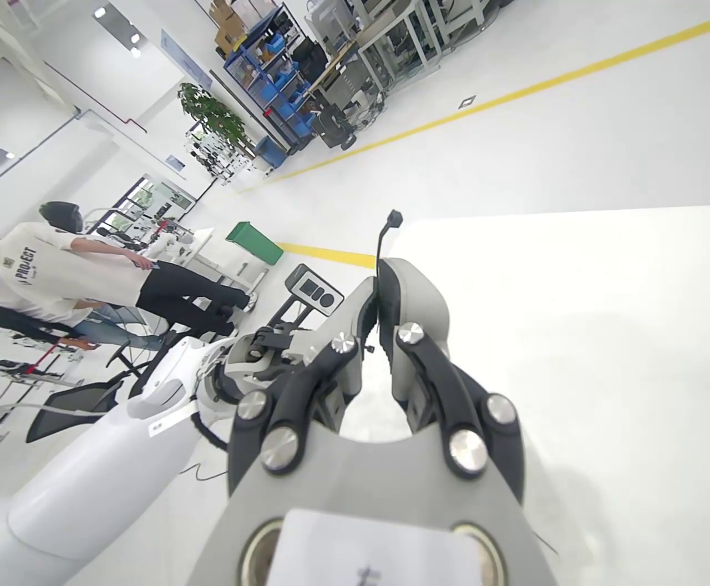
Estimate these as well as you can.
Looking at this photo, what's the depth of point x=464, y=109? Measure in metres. 2.11
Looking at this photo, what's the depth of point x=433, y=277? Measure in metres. 0.44
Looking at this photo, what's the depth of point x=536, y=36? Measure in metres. 2.08
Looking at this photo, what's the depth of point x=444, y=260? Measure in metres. 0.45
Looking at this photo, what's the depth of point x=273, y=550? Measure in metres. 0.05
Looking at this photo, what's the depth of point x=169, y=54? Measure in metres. 3.87
